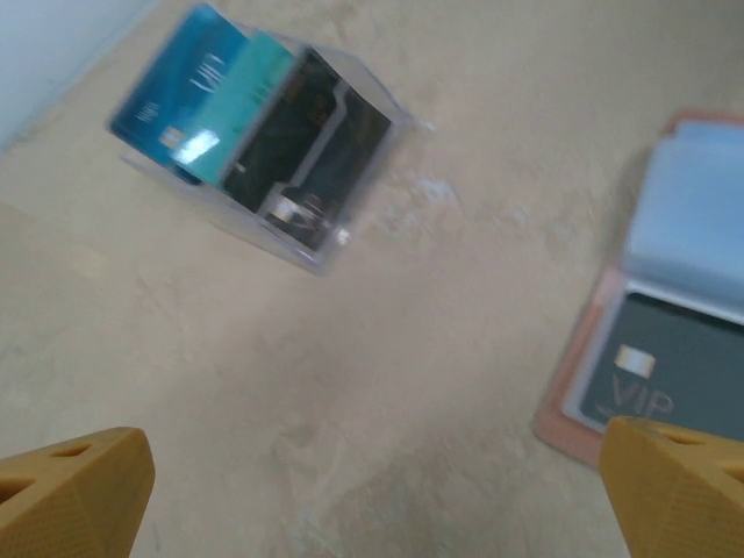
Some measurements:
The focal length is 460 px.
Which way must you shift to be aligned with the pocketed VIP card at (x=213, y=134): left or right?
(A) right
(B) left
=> B
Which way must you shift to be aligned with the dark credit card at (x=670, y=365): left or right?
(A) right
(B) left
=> A
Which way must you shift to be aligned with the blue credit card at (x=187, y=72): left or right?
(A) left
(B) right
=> A
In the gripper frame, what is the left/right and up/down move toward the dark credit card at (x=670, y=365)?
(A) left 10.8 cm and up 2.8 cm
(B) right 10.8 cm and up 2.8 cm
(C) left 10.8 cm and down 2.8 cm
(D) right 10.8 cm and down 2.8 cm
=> D
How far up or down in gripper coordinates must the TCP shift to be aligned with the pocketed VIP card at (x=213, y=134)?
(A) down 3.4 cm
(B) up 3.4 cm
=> B
